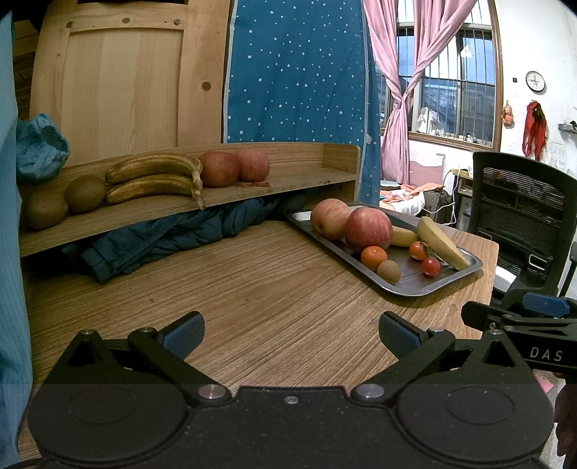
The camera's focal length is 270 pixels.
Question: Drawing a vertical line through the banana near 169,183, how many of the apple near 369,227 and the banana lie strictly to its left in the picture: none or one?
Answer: none

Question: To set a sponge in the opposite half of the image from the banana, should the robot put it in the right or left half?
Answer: right

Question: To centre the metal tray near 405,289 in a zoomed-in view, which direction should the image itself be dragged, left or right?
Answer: left

